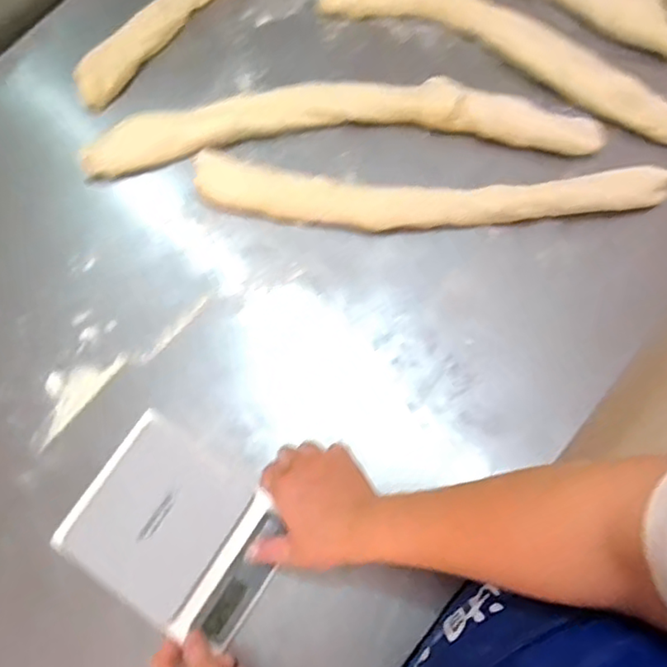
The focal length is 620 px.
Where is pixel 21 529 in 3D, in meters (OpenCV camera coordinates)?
(-0.302, 0.190, 0.597)

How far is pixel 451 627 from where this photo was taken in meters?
0.46

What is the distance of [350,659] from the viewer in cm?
55.4

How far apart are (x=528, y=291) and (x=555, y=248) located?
0.06m

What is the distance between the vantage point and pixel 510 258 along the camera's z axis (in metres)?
0.66

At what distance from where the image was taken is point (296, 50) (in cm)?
75.4

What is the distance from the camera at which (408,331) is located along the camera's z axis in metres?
0.63

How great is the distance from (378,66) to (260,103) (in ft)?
0.54

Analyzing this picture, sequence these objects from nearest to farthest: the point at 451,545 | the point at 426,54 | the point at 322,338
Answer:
1. the point at 451,545
2. the point at 322,338
3. the point at 426,54

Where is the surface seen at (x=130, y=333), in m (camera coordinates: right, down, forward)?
(-0.215, 0.000, 0.651)

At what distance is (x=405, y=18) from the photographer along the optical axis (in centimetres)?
73.7

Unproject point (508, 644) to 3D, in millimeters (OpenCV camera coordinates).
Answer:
(111, 197, 392)

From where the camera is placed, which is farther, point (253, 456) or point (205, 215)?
point (205, 215)

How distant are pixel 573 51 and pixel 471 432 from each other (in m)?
0.44

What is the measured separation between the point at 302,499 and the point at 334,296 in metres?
0.22

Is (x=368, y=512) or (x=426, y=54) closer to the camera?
(x=368, y=512)

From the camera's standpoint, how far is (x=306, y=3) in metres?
0.75

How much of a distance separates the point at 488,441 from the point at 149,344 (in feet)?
1.17

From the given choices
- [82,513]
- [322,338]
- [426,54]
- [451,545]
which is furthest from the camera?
[426,54]

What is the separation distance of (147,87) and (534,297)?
50.9 cm

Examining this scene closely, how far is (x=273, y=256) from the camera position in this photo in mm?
664

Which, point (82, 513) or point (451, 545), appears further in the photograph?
point (82, 513)

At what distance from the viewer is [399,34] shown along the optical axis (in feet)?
2.38
